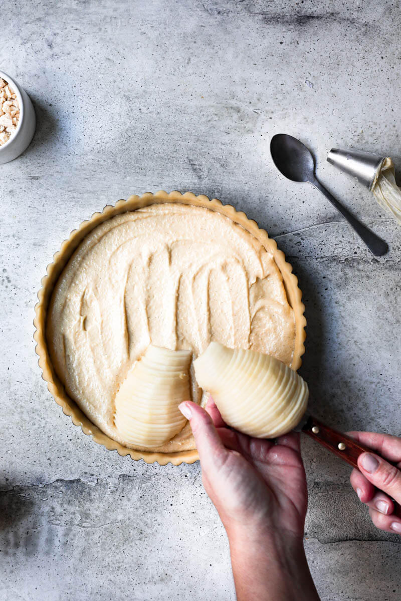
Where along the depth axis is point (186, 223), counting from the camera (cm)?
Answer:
60.0 centimetres
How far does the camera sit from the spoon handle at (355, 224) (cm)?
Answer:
63.7 centimetres
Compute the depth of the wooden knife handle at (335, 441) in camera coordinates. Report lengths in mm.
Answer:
533 millimetres
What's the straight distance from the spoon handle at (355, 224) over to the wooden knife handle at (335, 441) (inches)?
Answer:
8.4 inches
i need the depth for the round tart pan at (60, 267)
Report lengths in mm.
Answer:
589 millimetres
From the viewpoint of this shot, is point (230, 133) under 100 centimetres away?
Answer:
yes
